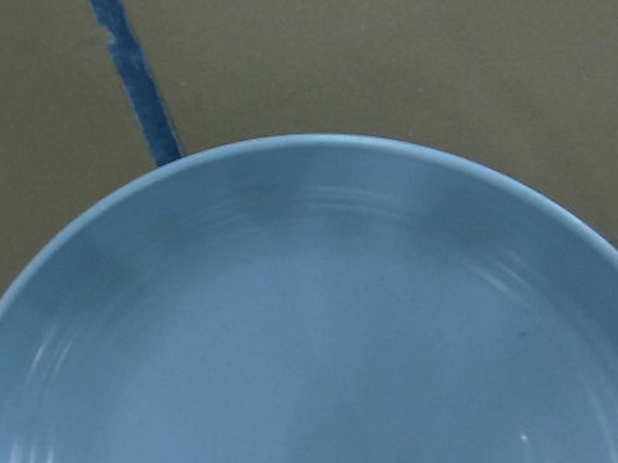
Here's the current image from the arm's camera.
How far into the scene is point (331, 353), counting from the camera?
165 millimeters.
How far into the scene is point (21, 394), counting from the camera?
161 millimeters.
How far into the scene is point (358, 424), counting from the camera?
164 millimeters.
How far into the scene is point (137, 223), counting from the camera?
156 millimeters.
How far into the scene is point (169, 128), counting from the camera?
175 millimeters.
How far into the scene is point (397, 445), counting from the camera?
162 millimeters.
